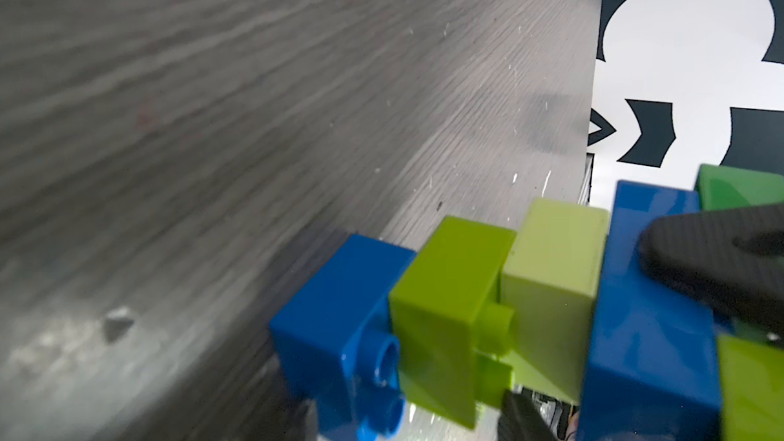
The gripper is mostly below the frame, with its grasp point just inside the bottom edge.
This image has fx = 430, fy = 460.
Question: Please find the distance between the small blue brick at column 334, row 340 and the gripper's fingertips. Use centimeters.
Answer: 3.3cm

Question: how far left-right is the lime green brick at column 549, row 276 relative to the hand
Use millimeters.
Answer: Right: 30mm

